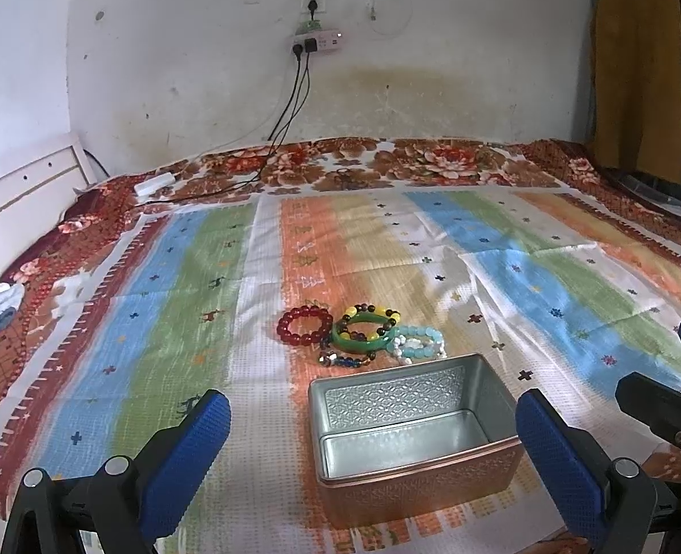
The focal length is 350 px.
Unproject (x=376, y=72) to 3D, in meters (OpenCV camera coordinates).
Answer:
(0.110, -0.719, 1.079)

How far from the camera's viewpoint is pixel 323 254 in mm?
607

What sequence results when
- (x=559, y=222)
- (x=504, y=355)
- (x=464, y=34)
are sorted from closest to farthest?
(x=504, y=355) < (x=559, y=222) < (x=464, y=34)

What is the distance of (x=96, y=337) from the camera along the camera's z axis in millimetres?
413

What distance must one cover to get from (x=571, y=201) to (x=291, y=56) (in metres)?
1.027

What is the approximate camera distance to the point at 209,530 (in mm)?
197

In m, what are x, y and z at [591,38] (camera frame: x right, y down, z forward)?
(0.965, -0.992, 0.887)

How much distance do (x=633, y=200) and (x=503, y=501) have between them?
1182 millimetres

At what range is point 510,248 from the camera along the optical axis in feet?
1.925

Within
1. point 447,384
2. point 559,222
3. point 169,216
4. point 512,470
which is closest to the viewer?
point 512,470

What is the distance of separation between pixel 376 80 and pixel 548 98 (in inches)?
29.23

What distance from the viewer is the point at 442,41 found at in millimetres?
1029

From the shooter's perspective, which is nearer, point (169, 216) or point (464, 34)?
point (169, 216)

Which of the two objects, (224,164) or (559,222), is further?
(224,164)

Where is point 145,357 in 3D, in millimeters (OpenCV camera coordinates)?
(-243, 94, 377)

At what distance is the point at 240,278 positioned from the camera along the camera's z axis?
54.4cm

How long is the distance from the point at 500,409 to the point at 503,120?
51.76 inches

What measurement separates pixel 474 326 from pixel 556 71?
136.5 centimetres

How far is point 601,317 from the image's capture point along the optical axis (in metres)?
0.400

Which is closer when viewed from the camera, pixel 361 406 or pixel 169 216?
pixel 361 406

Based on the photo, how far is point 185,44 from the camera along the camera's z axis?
3.103 feet

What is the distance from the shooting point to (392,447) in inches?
10.49

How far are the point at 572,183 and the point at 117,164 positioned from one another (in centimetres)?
169.0
